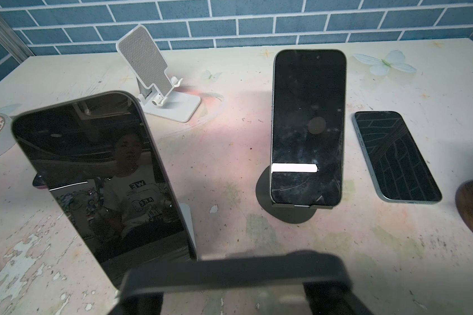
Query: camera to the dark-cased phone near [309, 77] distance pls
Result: About 192 mm.
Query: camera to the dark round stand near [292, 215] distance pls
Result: About 239 mm.
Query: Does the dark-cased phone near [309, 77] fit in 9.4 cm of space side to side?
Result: Yes.
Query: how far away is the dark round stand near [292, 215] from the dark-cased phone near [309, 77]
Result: About 152 mm.
